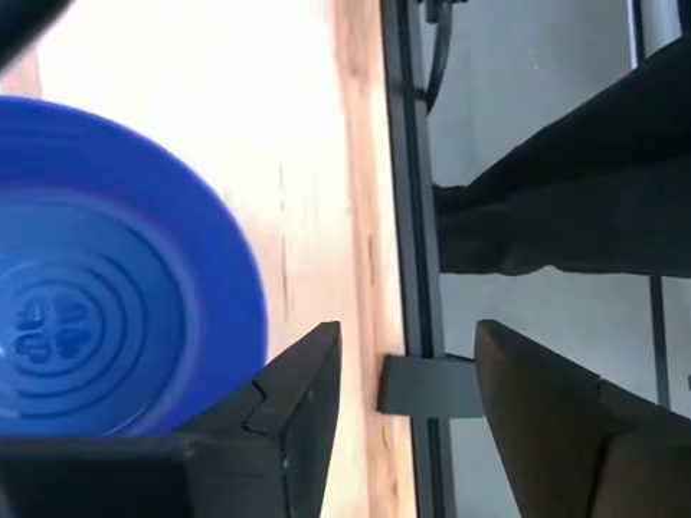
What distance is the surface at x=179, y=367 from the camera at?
17.2 cm from the camera.
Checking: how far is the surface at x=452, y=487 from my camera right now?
Its depth is about 21.7 cm.
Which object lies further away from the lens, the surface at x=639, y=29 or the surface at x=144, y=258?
The surface at x=639, y=29, I'd say.
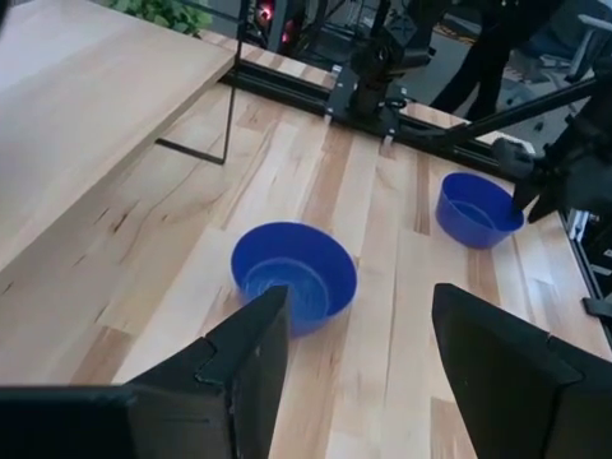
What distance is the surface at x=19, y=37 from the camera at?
37.1 cm from the camera.
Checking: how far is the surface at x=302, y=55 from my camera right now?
Its depth is about 282.9 cm.
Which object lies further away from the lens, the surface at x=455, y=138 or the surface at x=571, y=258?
The surface at x=455, y=138, I'd say.
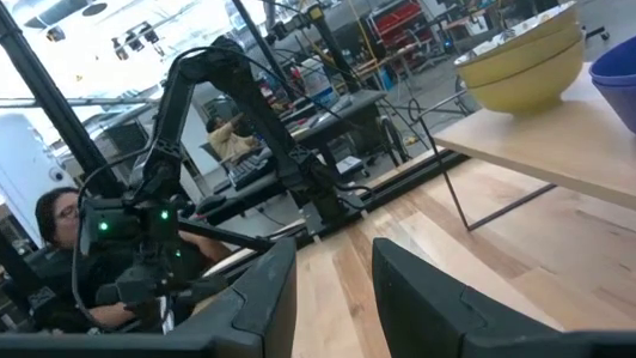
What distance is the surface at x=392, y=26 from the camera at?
441.0 cm from the camera.
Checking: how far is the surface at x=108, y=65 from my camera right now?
Its depth is about 411.5 cm.
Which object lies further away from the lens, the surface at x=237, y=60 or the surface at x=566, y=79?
The surface at x=237, y=60, I'd say.
